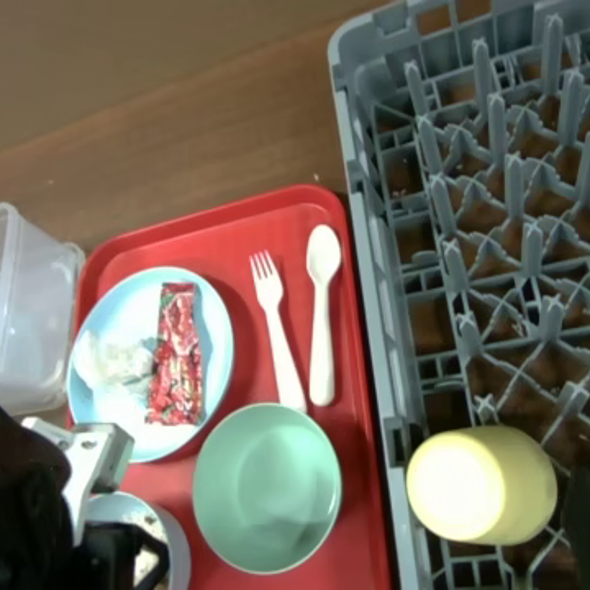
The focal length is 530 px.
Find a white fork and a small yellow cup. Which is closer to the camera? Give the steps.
White fork: pixel (263, 267), depth ≈ 50.0 cm
Small yellow cup: pixel (482, 477), depth ≈ 28.2 cm
Comparison: 28.2 < 50.0
Answer: small yellow cup
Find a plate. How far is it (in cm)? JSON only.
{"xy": [125, 313], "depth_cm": 54.4}
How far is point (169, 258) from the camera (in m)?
0.552
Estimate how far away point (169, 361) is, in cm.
49.5
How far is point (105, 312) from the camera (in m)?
0.543
